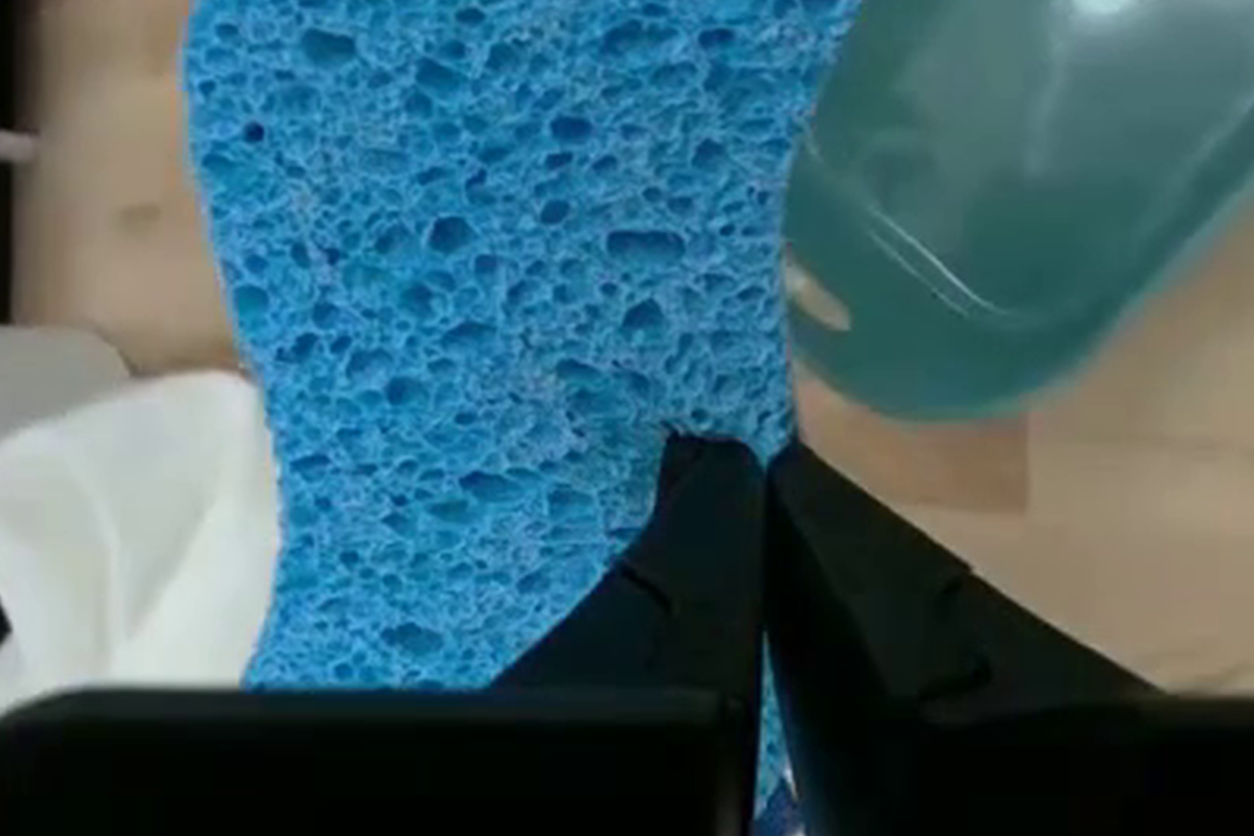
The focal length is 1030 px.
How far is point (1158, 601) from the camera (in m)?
0.190
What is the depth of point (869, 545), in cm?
7.9
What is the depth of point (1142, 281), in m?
0.183
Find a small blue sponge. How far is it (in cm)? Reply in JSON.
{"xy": [501, 212], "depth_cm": 11.4}
